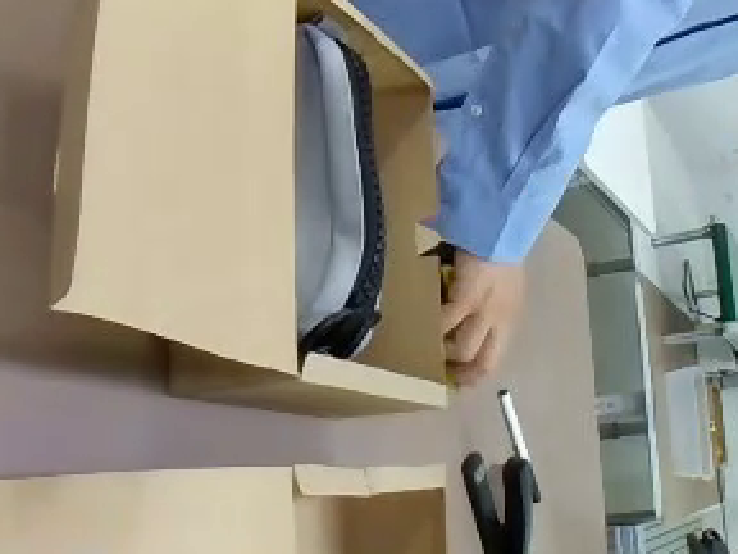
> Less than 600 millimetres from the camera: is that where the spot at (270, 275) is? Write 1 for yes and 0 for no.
1
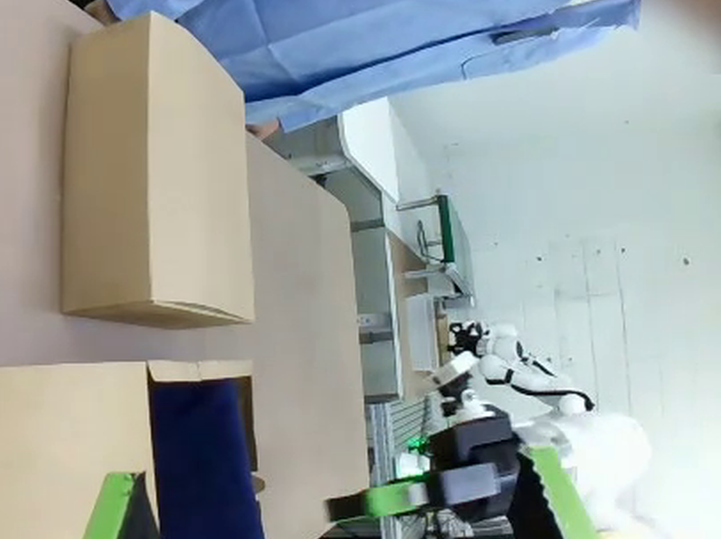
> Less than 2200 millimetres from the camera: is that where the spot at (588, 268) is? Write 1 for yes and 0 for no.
0
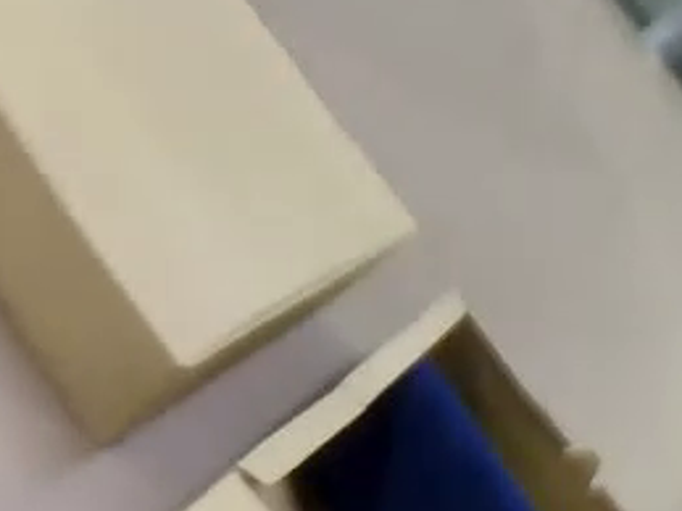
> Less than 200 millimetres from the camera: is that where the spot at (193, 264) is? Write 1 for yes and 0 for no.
0
